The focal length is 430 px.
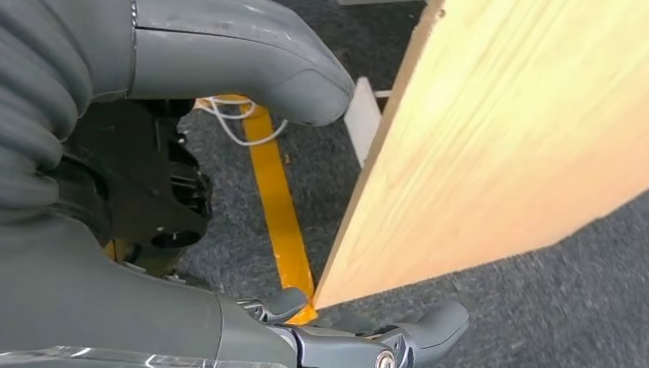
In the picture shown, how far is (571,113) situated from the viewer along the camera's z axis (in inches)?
14.46

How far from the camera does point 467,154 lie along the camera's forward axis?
38.0cm

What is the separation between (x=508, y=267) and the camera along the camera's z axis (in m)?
0.889

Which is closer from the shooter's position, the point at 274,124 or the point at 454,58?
the point at 454,58

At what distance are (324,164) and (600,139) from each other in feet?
1.949

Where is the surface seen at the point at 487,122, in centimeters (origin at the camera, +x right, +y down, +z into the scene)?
(13.1, -4.9, 33.9)

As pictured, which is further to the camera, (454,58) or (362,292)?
(362,292)

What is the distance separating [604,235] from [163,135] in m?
0.995

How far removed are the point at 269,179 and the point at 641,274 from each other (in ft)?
2.864

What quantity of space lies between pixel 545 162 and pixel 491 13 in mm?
278

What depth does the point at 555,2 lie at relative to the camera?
23.8 centimetres

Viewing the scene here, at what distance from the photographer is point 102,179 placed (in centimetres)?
31.5

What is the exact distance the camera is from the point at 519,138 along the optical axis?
0.384 metres

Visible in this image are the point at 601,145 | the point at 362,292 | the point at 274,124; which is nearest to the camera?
the point at 601,145

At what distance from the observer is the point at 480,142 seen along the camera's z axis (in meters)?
0.366

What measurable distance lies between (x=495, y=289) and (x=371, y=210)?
560mm

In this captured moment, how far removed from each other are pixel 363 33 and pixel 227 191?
0.589 meters

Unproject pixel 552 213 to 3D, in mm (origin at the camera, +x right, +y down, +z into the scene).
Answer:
(371, 48, 670)

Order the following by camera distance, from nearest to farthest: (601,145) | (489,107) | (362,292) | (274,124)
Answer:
(489,107) → (601,145) → (362,292) → (274,124)

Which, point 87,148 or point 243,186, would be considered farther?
point 243,186

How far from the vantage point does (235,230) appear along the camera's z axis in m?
0.857

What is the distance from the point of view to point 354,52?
3.720 feet

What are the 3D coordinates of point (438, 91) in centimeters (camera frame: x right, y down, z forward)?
(7.6, -6.1, 28.2)
